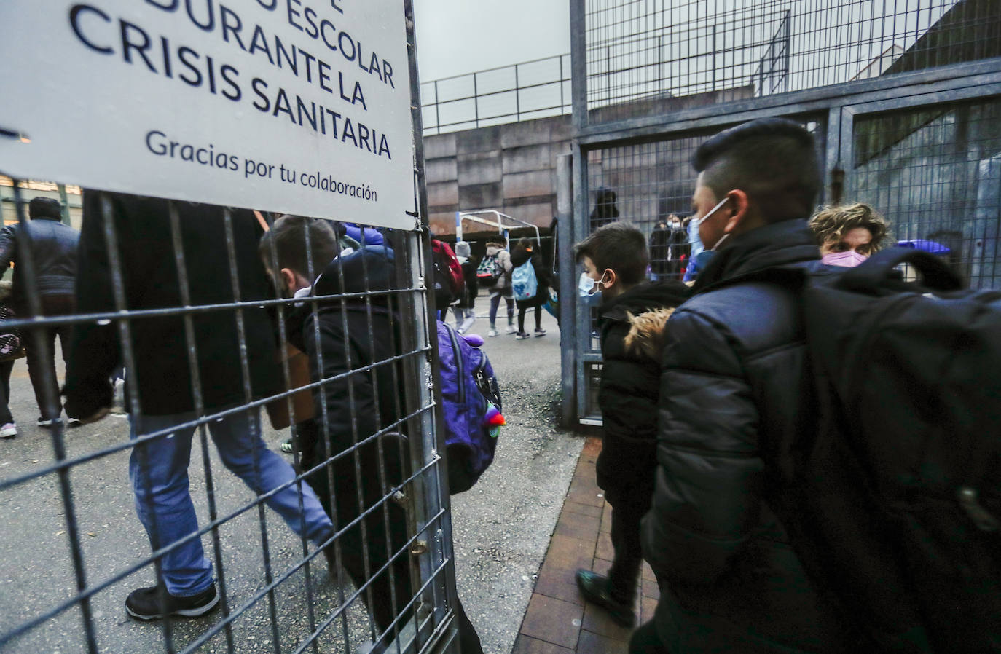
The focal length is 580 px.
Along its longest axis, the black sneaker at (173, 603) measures 0.33 m.
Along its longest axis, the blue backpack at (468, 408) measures 0.48 m.
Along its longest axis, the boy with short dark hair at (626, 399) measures 1.31 m.
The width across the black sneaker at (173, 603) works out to 0.09 m.
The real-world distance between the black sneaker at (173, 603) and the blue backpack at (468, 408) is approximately 1.27 m.
